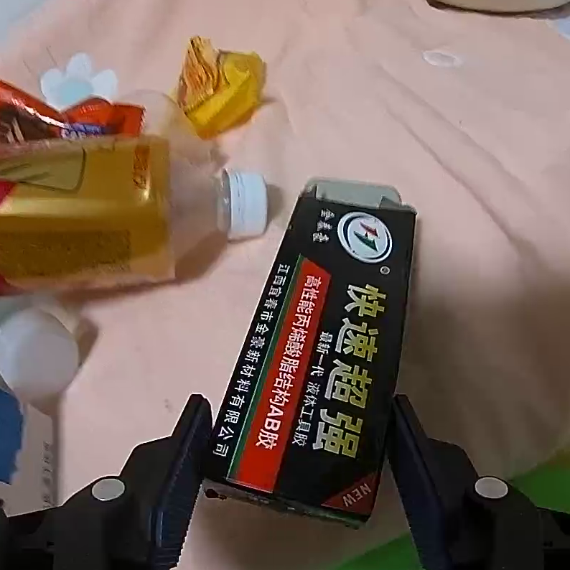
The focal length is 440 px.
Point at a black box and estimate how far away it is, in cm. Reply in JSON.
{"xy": [322, 350], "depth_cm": 12.1}
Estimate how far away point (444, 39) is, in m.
0.257
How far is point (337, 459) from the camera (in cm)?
10.4
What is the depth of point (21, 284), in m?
0.158
